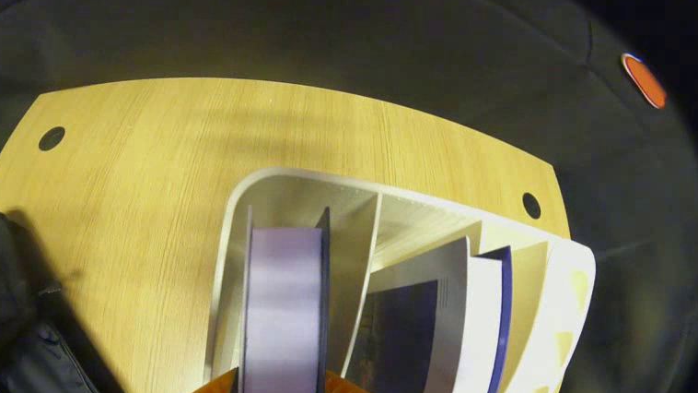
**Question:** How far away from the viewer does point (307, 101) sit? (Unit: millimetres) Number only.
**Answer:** 438

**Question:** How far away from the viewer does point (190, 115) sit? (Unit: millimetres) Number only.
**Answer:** 379

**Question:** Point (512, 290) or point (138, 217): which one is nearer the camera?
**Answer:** point (512, 290)

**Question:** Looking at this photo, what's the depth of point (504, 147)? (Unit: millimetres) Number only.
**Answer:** 536

